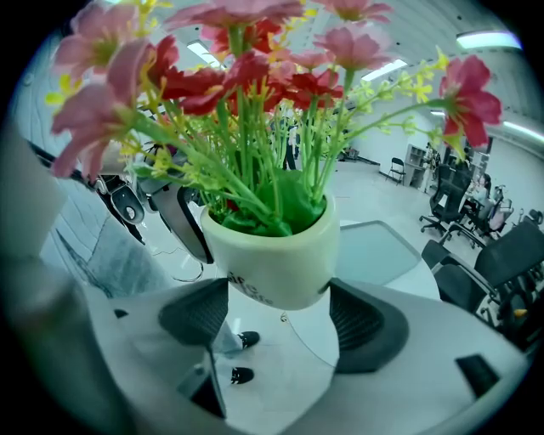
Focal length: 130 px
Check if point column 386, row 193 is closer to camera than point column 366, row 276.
No

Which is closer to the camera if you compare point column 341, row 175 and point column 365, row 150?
Point column 341, row 175

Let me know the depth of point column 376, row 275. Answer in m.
0.28 m

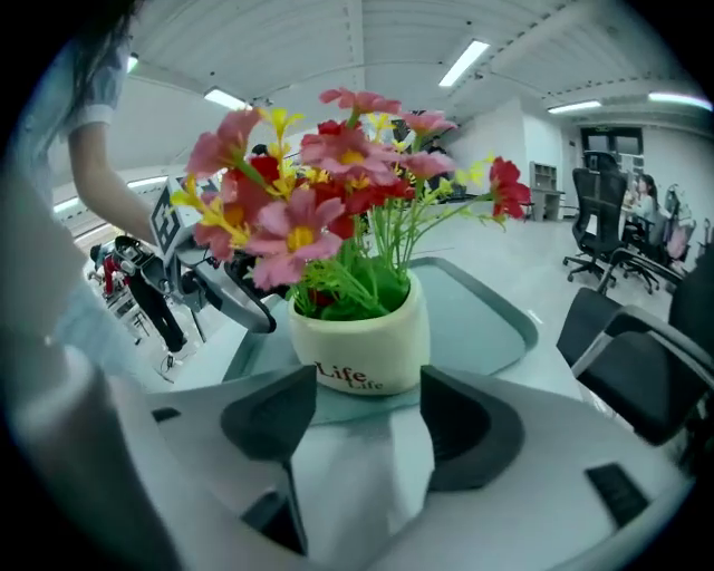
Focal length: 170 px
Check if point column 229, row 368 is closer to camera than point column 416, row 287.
No

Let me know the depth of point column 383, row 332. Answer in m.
0.11 m

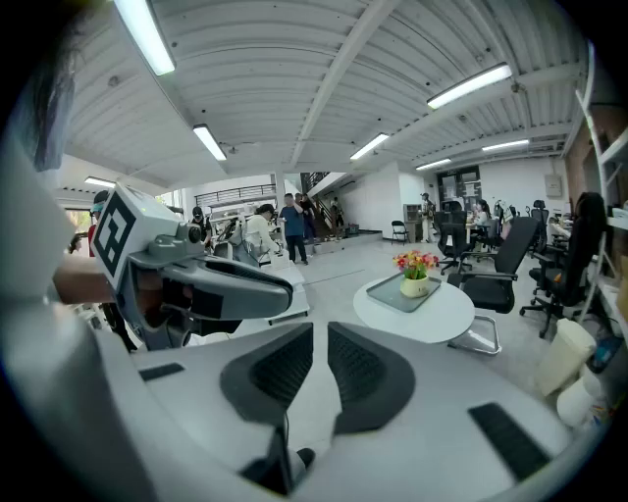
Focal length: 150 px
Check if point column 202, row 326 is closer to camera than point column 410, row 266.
Yes

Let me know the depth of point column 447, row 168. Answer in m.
4.16 m

